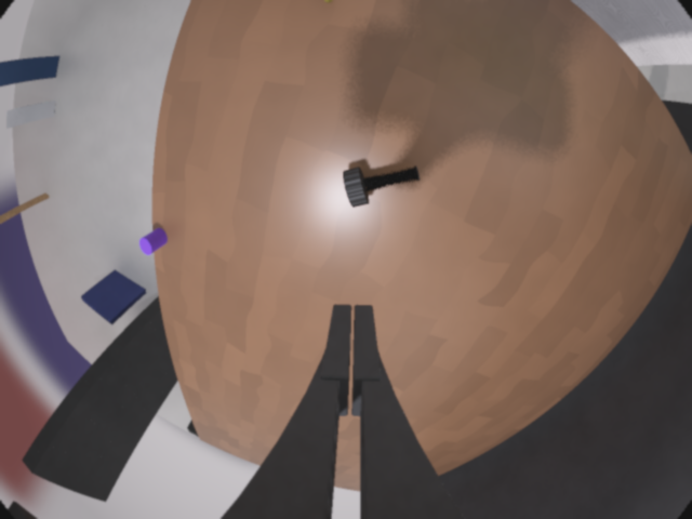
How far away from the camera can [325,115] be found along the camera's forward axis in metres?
0.179

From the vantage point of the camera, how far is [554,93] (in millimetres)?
135

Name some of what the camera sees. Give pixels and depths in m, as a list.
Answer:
- cylinder [152,241]: 0.231 m
- bolt [359,185]: 0.174 m

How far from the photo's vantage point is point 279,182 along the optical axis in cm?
20.9

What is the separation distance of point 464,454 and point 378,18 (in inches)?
27.94

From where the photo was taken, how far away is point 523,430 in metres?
0.401

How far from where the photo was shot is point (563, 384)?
28.6 cm

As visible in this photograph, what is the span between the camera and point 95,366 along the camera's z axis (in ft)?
2.538

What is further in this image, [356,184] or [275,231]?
[275,231]

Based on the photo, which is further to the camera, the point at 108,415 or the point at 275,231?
the point at 108,415

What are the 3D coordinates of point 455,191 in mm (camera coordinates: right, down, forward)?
(88, -54, 192)

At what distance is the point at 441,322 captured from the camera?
9.99 inches

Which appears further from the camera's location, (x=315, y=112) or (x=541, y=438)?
(x=541, y=438)

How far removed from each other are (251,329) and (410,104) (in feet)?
0.952

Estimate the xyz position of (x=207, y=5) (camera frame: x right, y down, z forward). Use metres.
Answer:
(-0.126, -0.230, 0.132)

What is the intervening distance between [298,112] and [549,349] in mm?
388

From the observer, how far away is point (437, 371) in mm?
290

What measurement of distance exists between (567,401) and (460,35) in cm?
60.6
